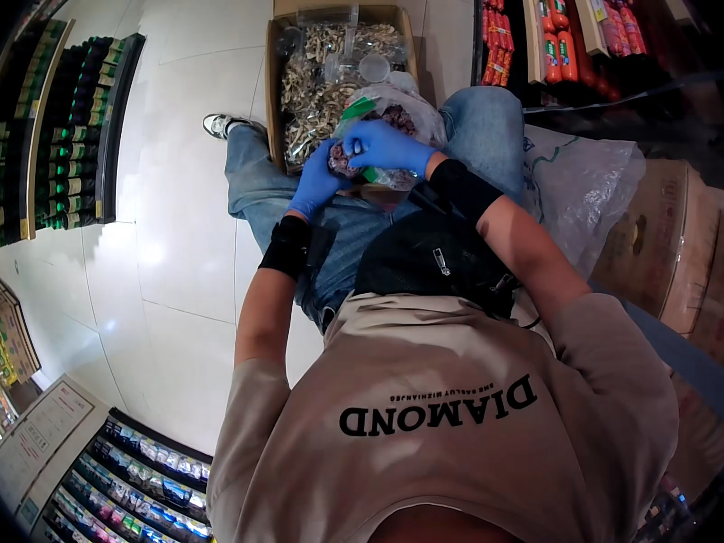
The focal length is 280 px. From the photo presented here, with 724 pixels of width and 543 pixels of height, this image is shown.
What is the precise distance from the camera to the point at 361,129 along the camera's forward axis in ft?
1.44

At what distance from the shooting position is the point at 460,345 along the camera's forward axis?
0.29m

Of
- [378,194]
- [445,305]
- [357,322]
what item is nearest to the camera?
[445,305]

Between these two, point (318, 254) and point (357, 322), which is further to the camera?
point (318, 254)

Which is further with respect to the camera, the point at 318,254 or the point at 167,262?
the point at 167,262

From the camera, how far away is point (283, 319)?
41.0cm

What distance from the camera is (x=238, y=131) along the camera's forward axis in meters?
0.75

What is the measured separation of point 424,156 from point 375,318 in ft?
0.82

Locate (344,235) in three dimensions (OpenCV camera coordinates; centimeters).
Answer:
(-3.1, -6.3, 49.3)

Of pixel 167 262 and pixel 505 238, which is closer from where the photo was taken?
pixel 505 238

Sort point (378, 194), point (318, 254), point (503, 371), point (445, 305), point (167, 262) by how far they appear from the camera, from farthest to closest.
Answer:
point (167, 262) > point (378, 194) > point (318, 254) > point (445, 305) > point (503, 371)

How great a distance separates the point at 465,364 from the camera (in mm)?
267

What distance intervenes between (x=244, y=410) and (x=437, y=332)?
241mm

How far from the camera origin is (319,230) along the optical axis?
1.594ft

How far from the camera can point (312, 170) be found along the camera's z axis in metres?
0.50

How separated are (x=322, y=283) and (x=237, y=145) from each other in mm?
543

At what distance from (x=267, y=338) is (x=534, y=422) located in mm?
337

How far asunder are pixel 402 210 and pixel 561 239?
28.0 centimetres

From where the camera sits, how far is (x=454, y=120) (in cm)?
49.4

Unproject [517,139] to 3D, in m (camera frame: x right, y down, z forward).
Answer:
(0.291, -0.247, 0.418)

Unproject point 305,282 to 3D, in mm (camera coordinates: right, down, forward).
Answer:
(-100, 19, 487)

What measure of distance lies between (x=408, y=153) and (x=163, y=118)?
3.972 ft

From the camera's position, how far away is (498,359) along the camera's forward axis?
0.782ft
